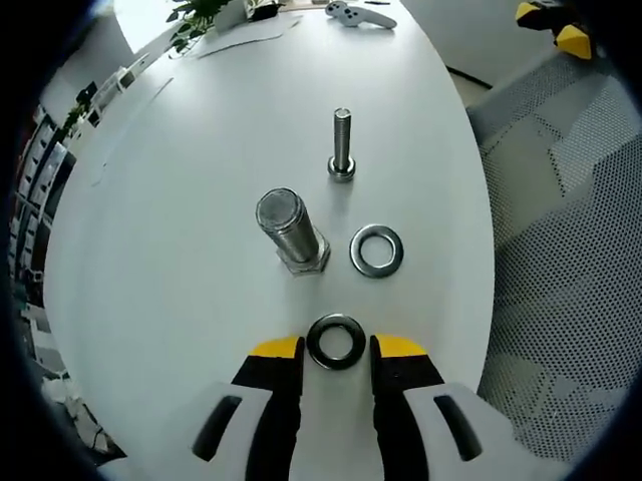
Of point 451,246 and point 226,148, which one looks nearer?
point 451,246

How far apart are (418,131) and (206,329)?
0.821ft

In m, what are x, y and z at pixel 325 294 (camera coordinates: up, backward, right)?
(-0.033, -0.134, -0.006)

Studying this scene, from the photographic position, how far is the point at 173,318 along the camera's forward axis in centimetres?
12.9

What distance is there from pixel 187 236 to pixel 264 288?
86 mm

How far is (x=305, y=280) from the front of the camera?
0.137 meters

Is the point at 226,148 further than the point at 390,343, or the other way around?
the point at 226,148

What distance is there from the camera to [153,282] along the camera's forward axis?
13.7 centimetres

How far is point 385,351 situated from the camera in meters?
0.085

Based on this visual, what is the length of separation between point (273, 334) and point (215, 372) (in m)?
0.060

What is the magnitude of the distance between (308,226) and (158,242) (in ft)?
0.529

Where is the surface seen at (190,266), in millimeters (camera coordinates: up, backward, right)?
(-18, -141, -115)

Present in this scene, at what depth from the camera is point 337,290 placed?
0.134 m

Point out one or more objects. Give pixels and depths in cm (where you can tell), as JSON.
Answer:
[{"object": "thick stud", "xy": [291, 235], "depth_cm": 8.5}, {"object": "dark washer", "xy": [335, 341], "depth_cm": 12.5}, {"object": "thin stud", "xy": [342, 145], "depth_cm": 12.0}, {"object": "grey mesh chair", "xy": [562, 251]}, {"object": "silver washer", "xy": [376, 251], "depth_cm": 14.0}, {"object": "white table", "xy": [201, 180], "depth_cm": 16.4}]

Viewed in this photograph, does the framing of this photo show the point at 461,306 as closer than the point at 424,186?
Yes

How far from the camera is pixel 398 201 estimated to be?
0.496 feet

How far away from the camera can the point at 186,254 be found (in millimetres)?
144

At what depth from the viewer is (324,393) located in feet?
0.375
